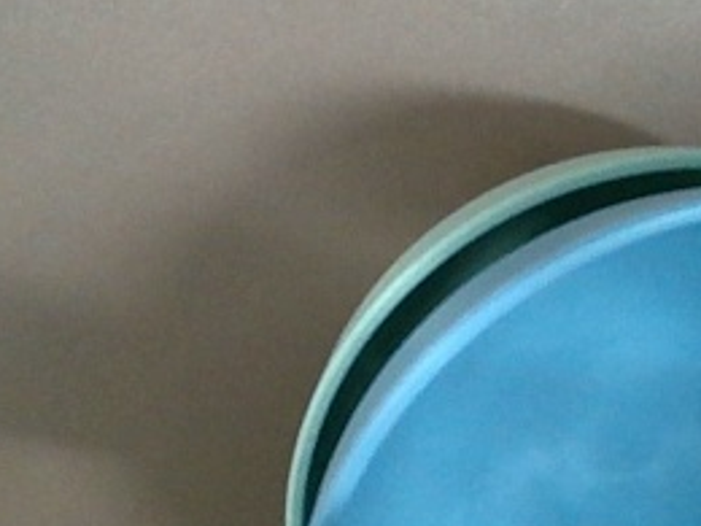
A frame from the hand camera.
Prompt: I want to know how far the green bowl @ (578, 179) is from the camera. I need it in inches. Round it.
Response: 7 inches.

Prompt: ok so the spot at (262, 524) and the spot at (76, 68), which one is further away from the camera in this shot
Response: The spot at (262, 524).

Prompt: what is distance of the spot at (200, 349) to the camera
I need it in inches. Round it.
Response: 9 inches.

Prompt: What is the Euclidean distance between the spot at (190, 141) and the green bowl @ (578, 179), in inches? Round it.
Response: 3 inches.

Prompt: Distance of the spot at (60, 465) from the lens, in inches? Round it.
Response: 9 inches.

Prompt: How far does the spot at (637, 513) lie from the point of view of this shot, in inches? Round it.
Response: 8 inches.

